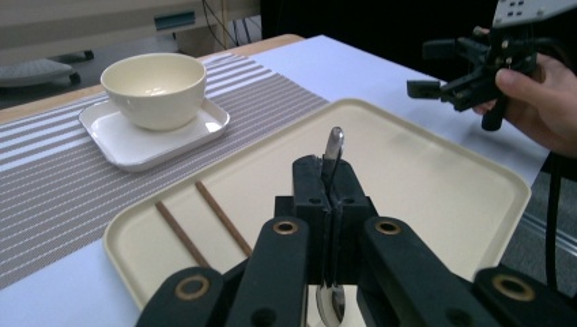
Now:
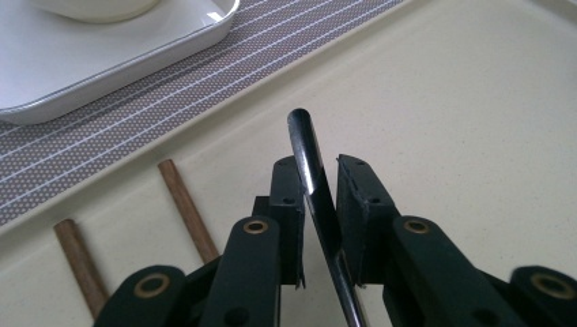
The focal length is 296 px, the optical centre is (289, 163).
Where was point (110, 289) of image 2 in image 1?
[178, 225]
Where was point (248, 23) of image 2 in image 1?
[234, 128]
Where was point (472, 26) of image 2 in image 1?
[344, 124]
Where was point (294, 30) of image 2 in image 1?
[256, 130]
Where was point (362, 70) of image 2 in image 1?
[288, 145]
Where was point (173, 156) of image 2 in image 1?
[201, 179]
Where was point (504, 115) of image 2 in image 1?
[354, 160]
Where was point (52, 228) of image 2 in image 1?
[153, 205]
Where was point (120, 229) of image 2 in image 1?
[180, 206]
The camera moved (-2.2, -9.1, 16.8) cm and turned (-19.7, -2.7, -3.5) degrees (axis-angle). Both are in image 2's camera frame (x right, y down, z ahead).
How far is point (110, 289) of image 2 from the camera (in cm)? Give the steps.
Same point in image 1: (178, 225)
Lens distortion: small
With the camera's turn undone = (178, 225) rotated by (19.7, 2.7, 3.5) degrees = (194, 116)
Shift in y = 116 − 289 = -173 px
Pixels from centre = 116 − 163 = -47 px
Depth = (focal length × move down − pixels from centre × move ahead) / shift = (296 × (-9.1) − (-47) × 16.8) / (-173) = (-2693.6 − (-789.6)) / (-173) = -1904 / (-173) = 11.0 cm
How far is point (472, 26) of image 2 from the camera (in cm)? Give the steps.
Same point in image 1: (344, 124)
Lens distortion: small
With the camera's turn undone = (344, 124) rotated by (19.7, 2.7, 3.5) degrees = (372, 14)
Shift in x = 372 − 472 = -100 px
Pixels from centre = 372 − 289 = 83 px
Depth = (focal length × move right − pixels from centre × move ahead) / shift = (296 × (-2.2) − 83 × 16.8) / (-100) = (-651.2 − 1394.4) / (-100) = -2045.6 / (-100) = 20.5 cm
